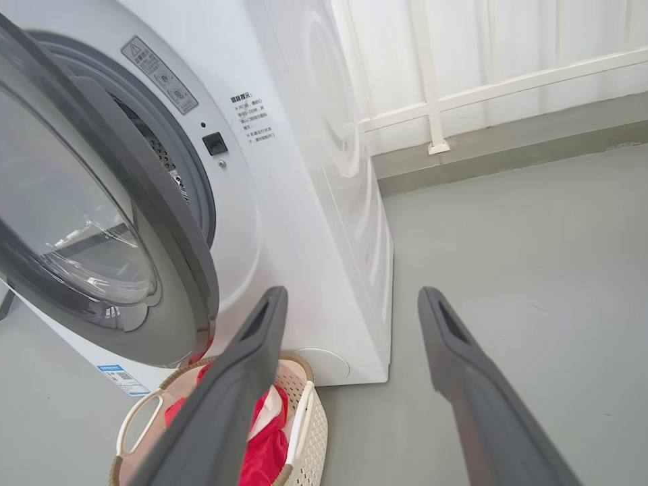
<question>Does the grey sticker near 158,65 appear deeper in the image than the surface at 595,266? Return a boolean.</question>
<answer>false</answer>
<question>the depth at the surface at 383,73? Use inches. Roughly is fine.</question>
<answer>About 43 inches.</answer>
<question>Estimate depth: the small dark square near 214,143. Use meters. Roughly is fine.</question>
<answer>Looks like 0.37 meters.</answer>
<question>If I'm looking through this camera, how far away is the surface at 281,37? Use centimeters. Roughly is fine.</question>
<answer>33 centimeters from the camera.</answer>
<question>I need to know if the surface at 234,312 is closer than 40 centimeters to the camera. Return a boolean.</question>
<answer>false</answer>
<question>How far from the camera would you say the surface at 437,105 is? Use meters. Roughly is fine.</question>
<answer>It's 1.08 meters away.</answer>
